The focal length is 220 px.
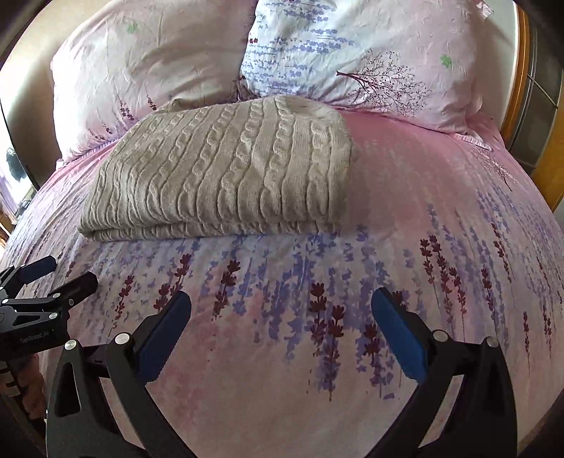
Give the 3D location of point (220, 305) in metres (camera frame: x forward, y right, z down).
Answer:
(0.123, -0.037, 0.047)

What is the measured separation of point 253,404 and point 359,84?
35.8cm

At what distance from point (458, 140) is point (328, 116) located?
28.5 cm

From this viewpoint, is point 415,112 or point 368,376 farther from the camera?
point 415,112

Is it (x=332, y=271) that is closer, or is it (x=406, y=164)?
(x=332, y=271)

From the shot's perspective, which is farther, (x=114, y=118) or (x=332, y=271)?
(x=114, y=118)

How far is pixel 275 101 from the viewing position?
0.21 metres

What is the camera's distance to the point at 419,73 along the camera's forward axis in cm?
20.0

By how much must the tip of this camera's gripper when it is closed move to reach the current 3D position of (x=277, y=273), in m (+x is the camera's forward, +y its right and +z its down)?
(0.007, -0.003, -0.008)

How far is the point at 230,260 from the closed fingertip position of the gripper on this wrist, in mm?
41

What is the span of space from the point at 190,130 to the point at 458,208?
266 millimetres

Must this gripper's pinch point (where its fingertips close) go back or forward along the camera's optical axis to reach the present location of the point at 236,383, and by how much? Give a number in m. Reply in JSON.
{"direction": "back", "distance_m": 0.037}

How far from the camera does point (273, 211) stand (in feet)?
0.40

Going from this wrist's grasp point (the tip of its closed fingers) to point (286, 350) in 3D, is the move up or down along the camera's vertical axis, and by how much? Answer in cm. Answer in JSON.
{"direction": "down", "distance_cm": 2.9}

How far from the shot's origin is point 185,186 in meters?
0.13

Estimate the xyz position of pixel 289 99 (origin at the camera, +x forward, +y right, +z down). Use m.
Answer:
(0.220, 0.009, -0.150)

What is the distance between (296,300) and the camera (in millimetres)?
123

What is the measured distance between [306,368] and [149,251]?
0.14 m

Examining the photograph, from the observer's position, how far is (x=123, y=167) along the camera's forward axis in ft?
0.46

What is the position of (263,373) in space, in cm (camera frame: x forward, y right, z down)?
(9.6, -0.9, 7.6)

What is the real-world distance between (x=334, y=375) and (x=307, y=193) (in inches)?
3.94

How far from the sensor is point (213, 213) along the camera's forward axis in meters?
0.13

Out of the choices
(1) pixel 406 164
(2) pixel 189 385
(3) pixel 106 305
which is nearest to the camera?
(2) pixel 189 385

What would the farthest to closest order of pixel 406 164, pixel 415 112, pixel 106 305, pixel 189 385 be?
pixel 415 112 → pixel 406 164 → pixel 106 305 → pixel 189 385

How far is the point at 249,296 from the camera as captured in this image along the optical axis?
0.416 feet

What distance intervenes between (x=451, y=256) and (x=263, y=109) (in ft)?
0.73

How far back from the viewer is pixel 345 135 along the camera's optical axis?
5.49 inches
